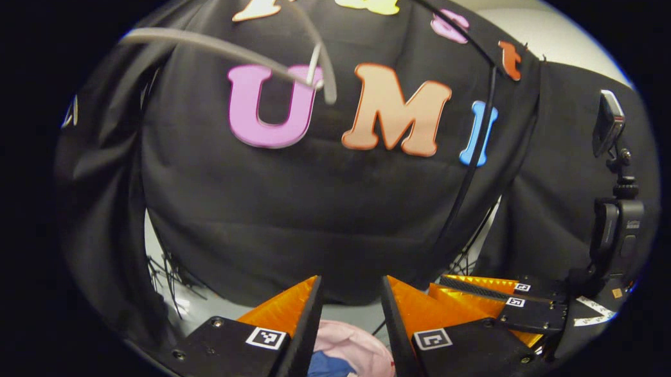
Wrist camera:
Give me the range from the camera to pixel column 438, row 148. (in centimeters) approximately 59.6 centimeters
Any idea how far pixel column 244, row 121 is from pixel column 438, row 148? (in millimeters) approximately 597 millimeters
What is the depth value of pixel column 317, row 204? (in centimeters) approximately 62.9 centimeters
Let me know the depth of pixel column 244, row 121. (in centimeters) approximately 51.0 centimeters
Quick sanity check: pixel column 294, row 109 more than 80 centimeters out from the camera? no
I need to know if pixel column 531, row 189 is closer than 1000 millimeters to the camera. yes
